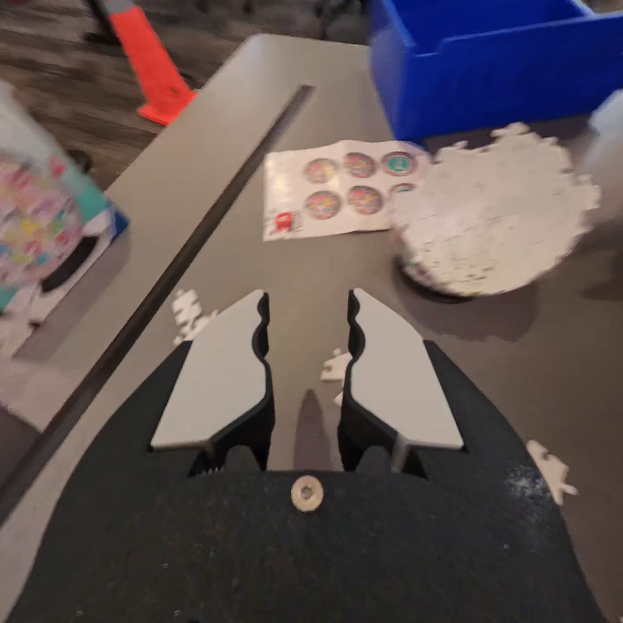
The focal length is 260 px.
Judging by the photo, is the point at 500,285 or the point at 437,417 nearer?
the point at 437,417

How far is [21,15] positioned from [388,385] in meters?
4.231

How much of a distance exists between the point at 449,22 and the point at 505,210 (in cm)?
36.9

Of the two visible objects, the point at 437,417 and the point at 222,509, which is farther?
the point at 437,417

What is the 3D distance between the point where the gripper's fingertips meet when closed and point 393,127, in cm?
33.1

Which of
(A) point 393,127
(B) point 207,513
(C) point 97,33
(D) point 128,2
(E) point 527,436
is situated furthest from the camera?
(C) point 97,33

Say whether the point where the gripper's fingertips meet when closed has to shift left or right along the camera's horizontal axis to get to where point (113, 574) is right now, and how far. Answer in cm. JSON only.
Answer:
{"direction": "left", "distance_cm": 2.9}

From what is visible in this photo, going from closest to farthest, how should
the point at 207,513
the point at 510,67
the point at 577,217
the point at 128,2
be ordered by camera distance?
1. the point at 207,513
2. the point at 577,217
3. the point at 510,67
4. the point at 128,2

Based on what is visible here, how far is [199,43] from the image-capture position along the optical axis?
1.858 metres

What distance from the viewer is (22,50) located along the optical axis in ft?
6.570

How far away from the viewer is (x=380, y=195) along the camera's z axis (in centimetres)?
31.3

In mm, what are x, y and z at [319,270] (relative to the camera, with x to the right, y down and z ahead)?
(8, -44, 279)

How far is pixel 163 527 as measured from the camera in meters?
0.045

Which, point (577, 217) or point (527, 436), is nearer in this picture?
point (577, 217)

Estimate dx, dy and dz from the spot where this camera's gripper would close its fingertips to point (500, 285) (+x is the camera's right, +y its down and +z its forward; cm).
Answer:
(14.8, -1.1, 5.9)

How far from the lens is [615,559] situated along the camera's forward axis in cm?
17.2

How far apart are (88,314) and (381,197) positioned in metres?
0.350

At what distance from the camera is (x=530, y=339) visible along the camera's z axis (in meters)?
0.234

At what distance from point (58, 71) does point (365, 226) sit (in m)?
2.872

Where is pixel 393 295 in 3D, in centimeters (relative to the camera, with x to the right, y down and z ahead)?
(8.2, -1.6, 26.1)

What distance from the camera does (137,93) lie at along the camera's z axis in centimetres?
164.8

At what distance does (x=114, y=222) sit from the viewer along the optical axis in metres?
0.309

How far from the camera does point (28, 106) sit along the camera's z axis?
1.679 meters

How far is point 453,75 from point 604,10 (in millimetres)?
2722

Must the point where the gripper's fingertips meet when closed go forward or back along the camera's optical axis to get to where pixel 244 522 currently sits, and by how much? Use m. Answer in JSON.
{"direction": "back", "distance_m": 0.098}

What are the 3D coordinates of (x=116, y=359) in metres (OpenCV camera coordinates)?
(-0.189, 0.046, 0.255)

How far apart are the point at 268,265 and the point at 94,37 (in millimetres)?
3016
